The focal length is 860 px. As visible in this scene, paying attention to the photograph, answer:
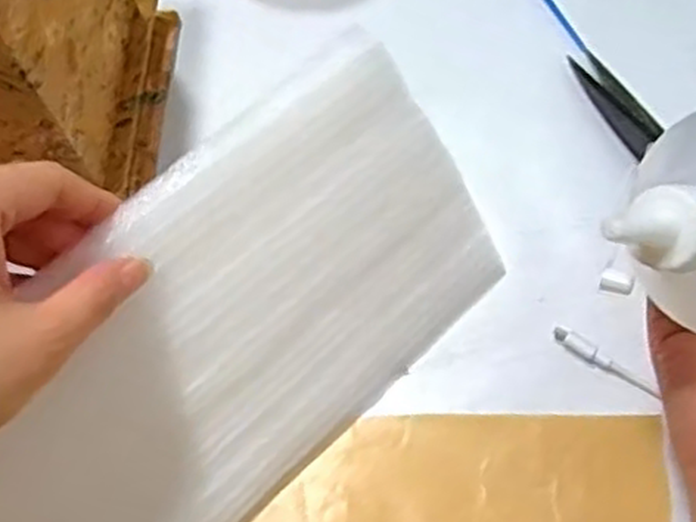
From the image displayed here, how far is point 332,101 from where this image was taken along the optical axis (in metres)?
0.37

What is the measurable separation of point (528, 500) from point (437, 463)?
0.05m

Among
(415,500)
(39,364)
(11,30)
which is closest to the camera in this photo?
(39,364)

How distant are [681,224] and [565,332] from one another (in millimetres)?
207

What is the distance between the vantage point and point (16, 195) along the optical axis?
11.29 inches

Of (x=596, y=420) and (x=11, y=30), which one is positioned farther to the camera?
(x=596, y=420)

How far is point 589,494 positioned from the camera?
15.34 inches

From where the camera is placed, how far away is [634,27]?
502 millimetres

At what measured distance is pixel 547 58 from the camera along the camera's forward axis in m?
0.50

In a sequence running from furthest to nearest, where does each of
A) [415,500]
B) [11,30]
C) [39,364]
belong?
1. [415,500]
2. [11,30]
3. [39,364]

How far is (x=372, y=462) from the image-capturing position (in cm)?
40.8

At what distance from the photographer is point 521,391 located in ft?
1.38

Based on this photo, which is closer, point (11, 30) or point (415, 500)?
point (11, 30)

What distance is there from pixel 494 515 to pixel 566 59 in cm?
26.1

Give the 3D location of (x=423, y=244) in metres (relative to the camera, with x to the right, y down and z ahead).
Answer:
(0.037, -0.008, 0.415)

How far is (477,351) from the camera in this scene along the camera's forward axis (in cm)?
43.0

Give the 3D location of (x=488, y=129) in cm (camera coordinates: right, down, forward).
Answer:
(8.2, -7.5, 49.2)

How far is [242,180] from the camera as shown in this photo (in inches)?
13.98

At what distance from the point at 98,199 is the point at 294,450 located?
151 millimetres

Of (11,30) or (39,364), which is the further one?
(11,30)

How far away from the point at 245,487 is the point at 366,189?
14.6 cm

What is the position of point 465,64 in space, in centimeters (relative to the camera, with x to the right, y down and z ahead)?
(7.1, -11.7, 51.3)

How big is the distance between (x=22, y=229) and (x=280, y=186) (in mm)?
102
